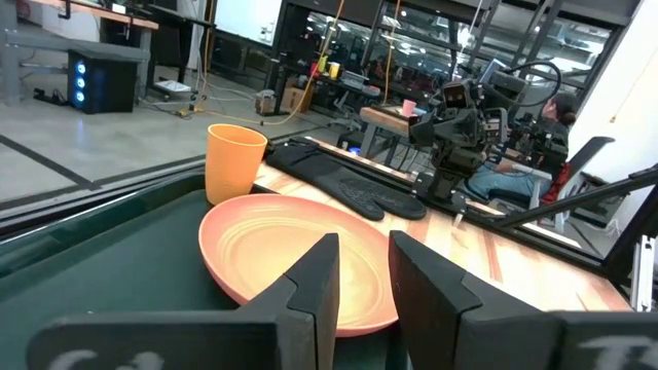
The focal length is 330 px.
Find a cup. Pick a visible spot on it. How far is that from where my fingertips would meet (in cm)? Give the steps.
Where the fingertips would meet: pixel (363, 246), depth ≈ 11.0 cm
Cup: pixel (236, 144), depth ≈ 43.4 cm
Ahead = object depth − fingertip depth = 43.4 − 11.0 = 32.4 cm
Right of the fingertips ≈ -13.4 cm
Down from the fingertips ≈ -7.6 cm
Distance = √(ahead² + right² + down²) = √(32.4² + (-13.4)² + (-7.6)²) = 35.9 cm
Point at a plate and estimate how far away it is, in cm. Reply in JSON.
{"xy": [261, 229], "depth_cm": 42.7}
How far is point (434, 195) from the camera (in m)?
0.746
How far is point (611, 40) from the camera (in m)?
3.025
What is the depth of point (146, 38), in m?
3.101
